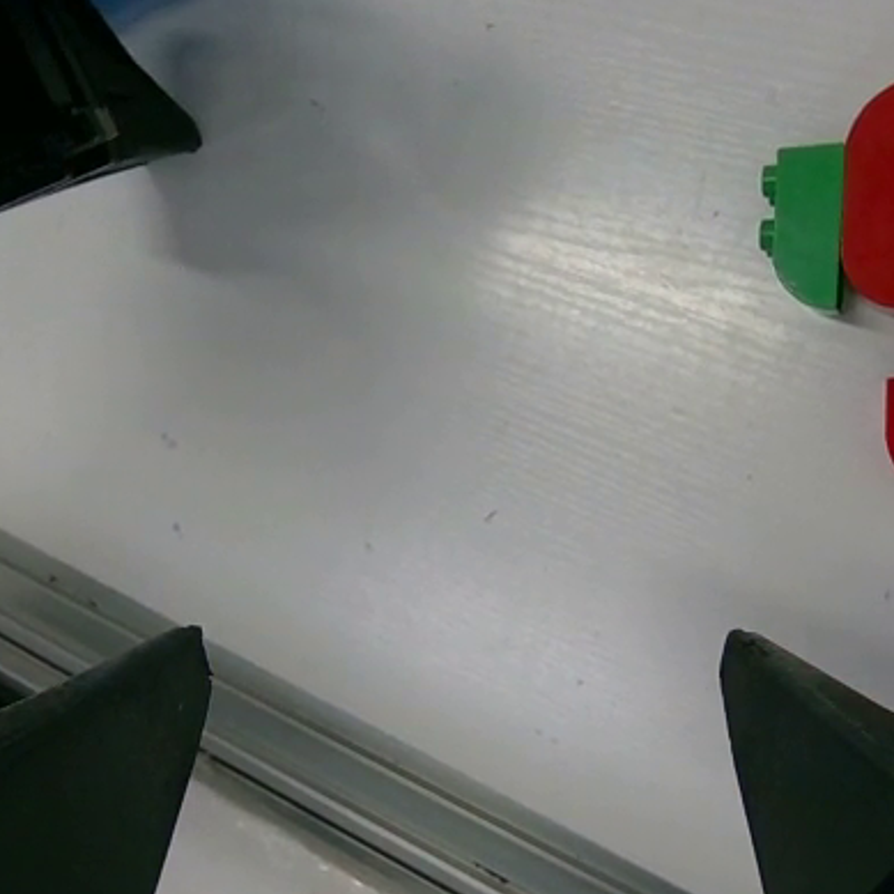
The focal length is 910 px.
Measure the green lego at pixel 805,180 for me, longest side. 4.4cm.
